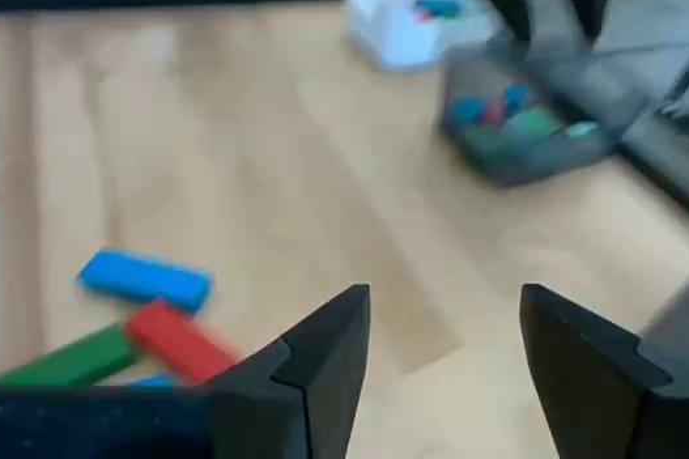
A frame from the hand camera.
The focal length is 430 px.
With respect to the green bar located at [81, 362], the fingertips show up on the right side of the frame.
In image terms, the vertical direction the blue block located at [124, 275] must move to reach the green bar is down.
best vertical move in the frame to get away from the red block located at [162, 332]: up
As seen in the photo, from the gripper the blue block located at [124, 275] is off to the left.
to line up with the gripper, the red block located at [162, 332] should go in the frame to the right.
